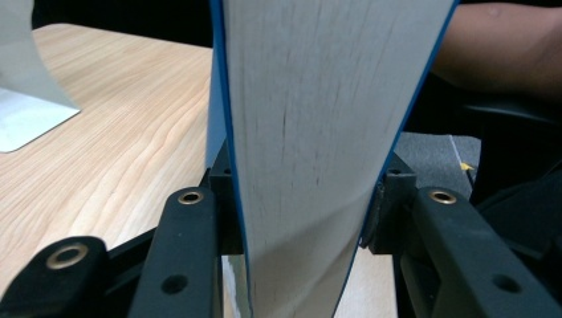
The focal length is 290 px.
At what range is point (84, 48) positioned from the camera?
1.522 ft

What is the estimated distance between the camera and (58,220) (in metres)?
0.22

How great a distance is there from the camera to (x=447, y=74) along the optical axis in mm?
324

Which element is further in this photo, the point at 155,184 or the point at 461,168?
the point at 461,168

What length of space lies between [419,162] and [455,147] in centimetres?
26.1

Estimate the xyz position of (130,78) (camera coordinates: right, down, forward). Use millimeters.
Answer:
(-211, -113, 401)

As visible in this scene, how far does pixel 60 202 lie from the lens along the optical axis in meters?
0.23

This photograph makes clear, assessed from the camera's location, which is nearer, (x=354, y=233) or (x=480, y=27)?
(x=354, y=233)

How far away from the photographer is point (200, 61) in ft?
1.54

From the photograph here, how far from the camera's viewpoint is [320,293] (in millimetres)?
91

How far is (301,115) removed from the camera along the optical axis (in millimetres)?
61

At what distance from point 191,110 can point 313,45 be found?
1.071 ft

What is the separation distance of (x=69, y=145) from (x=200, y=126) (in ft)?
0.42

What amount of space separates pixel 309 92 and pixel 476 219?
0.05 metres

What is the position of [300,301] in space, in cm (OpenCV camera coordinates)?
(0.6, 4.5, 9.0)

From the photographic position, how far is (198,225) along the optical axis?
65mm

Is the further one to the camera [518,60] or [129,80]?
[129,80]
